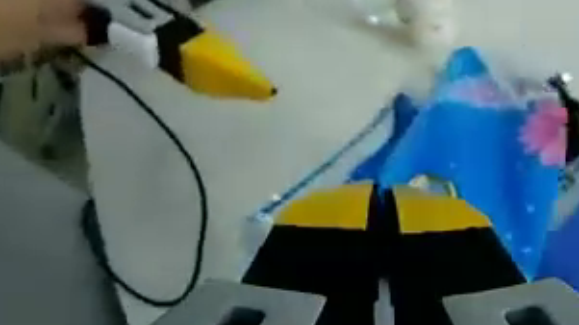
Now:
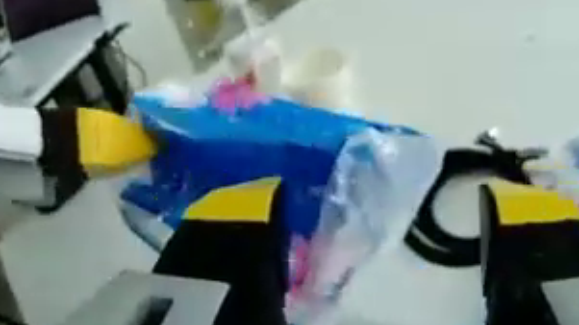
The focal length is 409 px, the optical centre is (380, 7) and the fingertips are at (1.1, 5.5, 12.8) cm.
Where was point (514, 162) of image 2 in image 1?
[575, 113]
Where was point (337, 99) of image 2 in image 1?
out of view
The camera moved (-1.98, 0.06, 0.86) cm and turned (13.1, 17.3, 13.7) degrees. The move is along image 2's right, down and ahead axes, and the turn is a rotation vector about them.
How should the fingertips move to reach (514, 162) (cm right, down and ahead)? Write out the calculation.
Same point in image 1: (575, 113)
Lens distortion: too large to triangulate
Depth ≈ 29.3 cm
Right of the camera ≈ 10.5 cm
Down from the camera ≈ 12.2 cm
From the fingertips = (right, down, depth) − fingertips = (10.5, 12.2, 29.3) − (1.1, 5.5, 12.8) = (9.4, 6.7, 16.5) cm
Would the fingertips close on that exact spot? no
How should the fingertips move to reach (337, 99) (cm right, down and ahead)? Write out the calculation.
Same point in image 1: out of view, so can't triangulate
Depth ≈ 37.5 cm
Right of the camera ≈ -4.1 cm
Down from the camera ≈ 8.6 cm
From the fingertips = (right, down, depth) − fingertips = (-4.1, 8.6, 37.5) − (1.1, 5.5, 12.8) = (-5.2, 3.1, 24.7) cm
Would the fingertips close on that exact spot? no
